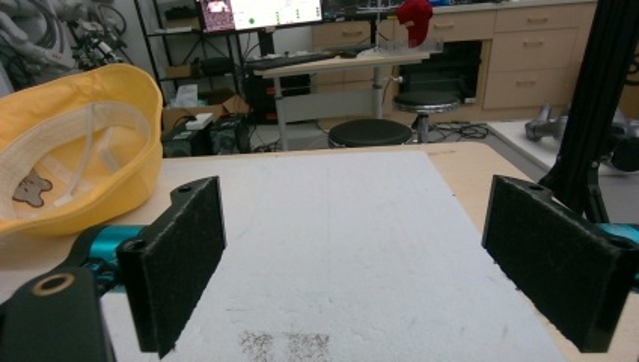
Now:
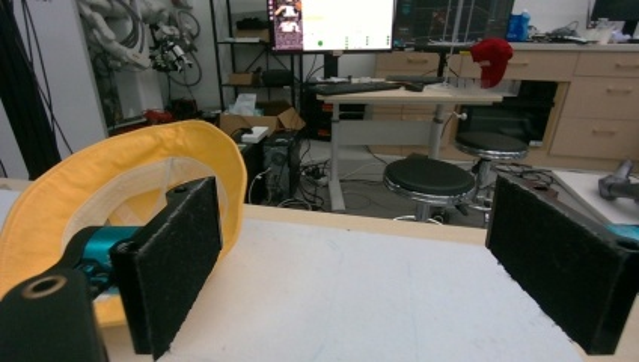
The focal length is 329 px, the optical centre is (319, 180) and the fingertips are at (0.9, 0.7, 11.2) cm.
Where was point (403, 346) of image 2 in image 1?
[317, 217]
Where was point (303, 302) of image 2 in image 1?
[232, 206]
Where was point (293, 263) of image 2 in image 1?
[223, 183]
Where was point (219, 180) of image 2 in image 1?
[140, 113]
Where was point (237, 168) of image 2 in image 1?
[153, 95]
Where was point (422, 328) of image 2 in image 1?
[335, 205]
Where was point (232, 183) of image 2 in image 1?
[150, 111]
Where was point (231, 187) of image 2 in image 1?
[149, 114]
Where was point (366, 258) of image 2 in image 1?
[291, 171]
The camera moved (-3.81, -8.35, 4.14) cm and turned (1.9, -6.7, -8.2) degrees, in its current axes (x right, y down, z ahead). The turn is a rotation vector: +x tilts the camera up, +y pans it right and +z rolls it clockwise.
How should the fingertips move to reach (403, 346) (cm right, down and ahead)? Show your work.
Match in image 1: (317, 217)
Lens distortion: small
Without the rotation = (317, 217) rotated by (-1.9, 6.7, 8.2) degrees = (349, 230)
Shift in y = 230 - 346 = -116 px
Pixels from centre = 230 - 180 = 50 px
Depth = (focal length * move down - pixels from centre * move ahead) / shift = (329 * (-8.35) - 50 * 4.14) / (-116) = (-2747.15 - 207) / (-116) = -2954.15 / (-116) = 25.5 cm
Right of the camera = (x - centre x) * depth / focal length = (403 - 319) * 25.5 / 329 = 6.5 cm
Down from the camera = (y - centre y) * depth / focal length = (346 - 180) * 25.5 / 329 = 12.9 cm
Offset = (right, down, depth) - fingertips = (6.5, 12.9, 25.5) - (0.9, 0.7, 11.2) = (5.6, 12.2, 14.3) cm
Between the fingers? no
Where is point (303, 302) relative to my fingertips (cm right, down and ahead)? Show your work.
Match in image 1: (232, 206)
Lens distortion: small
Without the rotation = (232, 206) rotated by (-1.9, 6.7, 8.2) degrees = (268, 207)
Shift in y = 207 - 302 = -95 px
Pixels from centre = 207 - 180 = 27 px
Depth = (focal length * move down - pixels from centre * move ahead) / shift = (329 * (-8.35) - 27 * 4.14) / (-95) = (-2747.15 - 111.78) / (-95) = -2858.93 / (-95) = 30.1 cm
Right of the camera = (x - centre x) * depth / focal length = (303 - 319) * 30.1 / 329 = -1.5 cm
Down from the camera = (y - centre y) * depth / focal length = (302 - 180) * 30.1 / 329 = 11.2 cm
Offset = (right, down, depth) - fingertips = (-1.5, 11.2, 30.1) - (0.9, 0.7, 11.2) = (-2.4, 10.5, 18.9) cm
Between the fingers? no
